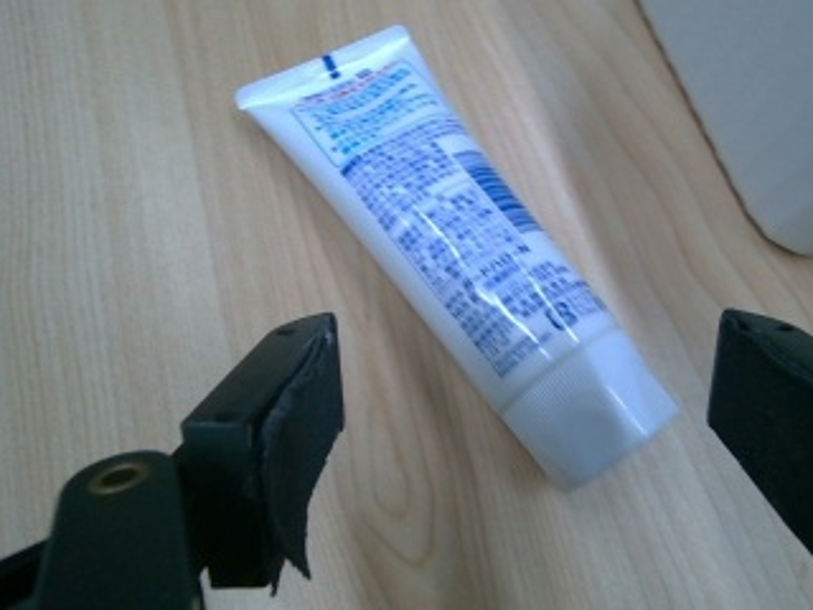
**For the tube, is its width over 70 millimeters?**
No

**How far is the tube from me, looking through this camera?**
About 141 millimeters

